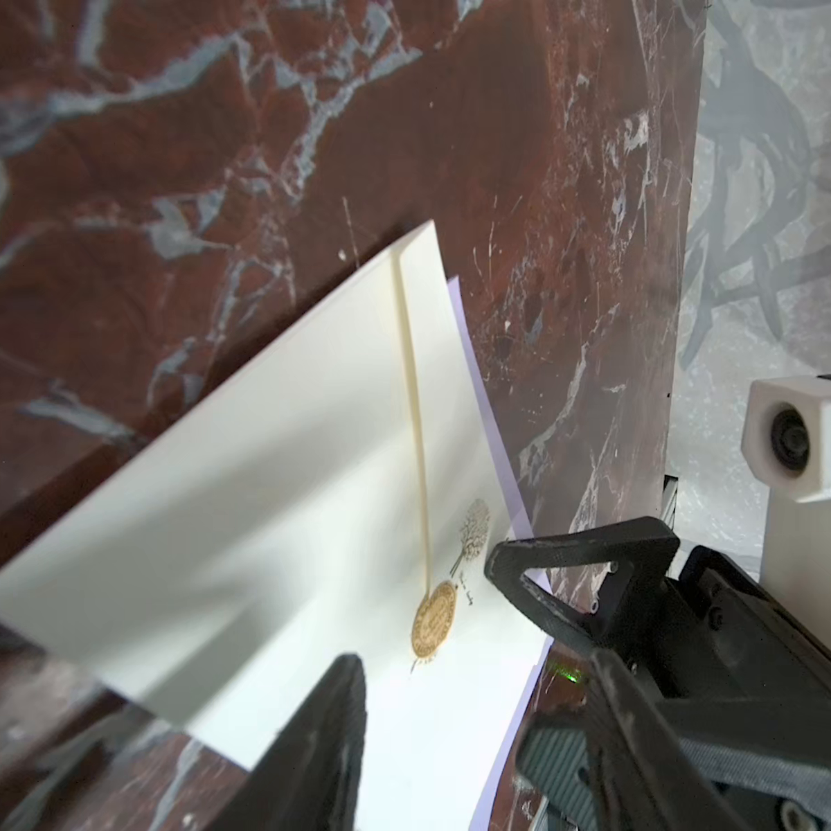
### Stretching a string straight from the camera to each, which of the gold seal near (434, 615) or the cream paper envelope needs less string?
the cream paper envelope

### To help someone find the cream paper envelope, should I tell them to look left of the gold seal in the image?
yes

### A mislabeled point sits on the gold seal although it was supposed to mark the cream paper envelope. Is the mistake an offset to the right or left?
right

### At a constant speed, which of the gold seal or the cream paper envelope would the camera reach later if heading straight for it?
the gold seal

